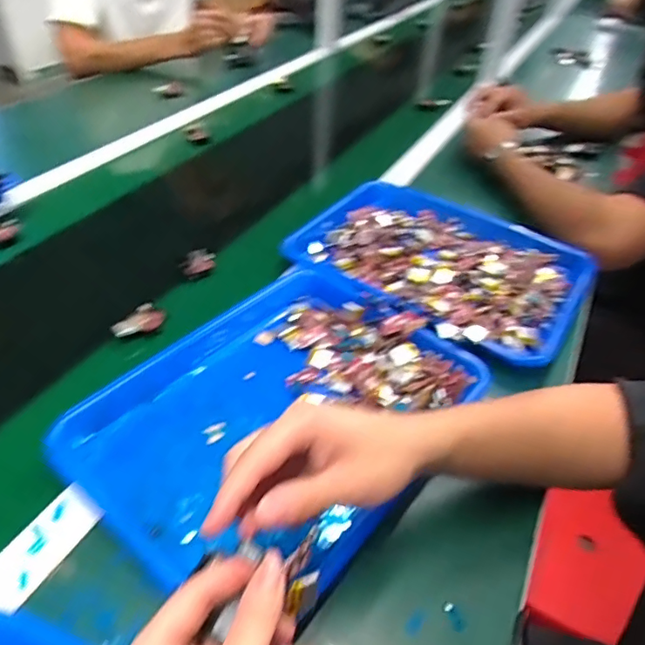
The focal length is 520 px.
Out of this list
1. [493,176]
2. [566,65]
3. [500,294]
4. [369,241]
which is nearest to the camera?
[500,294]

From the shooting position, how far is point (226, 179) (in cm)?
115.8

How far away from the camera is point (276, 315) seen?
0.570 meters

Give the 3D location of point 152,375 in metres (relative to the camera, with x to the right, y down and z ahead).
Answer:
(-0.154, 0.048, 0.476)

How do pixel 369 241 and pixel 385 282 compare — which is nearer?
pixel 385 282

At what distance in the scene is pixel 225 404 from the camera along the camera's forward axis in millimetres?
474

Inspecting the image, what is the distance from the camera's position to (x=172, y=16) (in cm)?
130.8

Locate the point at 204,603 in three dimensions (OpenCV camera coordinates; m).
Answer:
(-0.058, 0.138, 0.257)

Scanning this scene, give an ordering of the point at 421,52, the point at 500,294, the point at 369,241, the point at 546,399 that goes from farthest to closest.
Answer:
the point at 421,52 → the point at 369,241 → the point at 500,294 → the point at 546,399

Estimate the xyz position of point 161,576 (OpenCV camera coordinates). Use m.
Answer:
(-0.108, 0.171, 0.352)

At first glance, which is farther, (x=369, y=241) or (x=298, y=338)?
(x=369, y=241)

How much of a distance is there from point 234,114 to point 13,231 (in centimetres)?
64.1

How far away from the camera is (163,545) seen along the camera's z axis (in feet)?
1.222

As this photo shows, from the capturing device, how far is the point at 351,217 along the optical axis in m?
0.704

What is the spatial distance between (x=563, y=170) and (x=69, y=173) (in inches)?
30.31

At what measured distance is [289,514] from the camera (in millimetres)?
294

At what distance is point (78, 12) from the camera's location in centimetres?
106.7

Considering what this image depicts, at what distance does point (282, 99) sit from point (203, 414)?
2.887 feet

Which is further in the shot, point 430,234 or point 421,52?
point 421,52

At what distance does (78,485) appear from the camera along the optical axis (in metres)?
0.390

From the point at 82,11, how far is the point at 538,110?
3.008 feet

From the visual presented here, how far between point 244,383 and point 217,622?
9.57 inches

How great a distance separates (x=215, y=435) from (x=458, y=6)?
2144mm
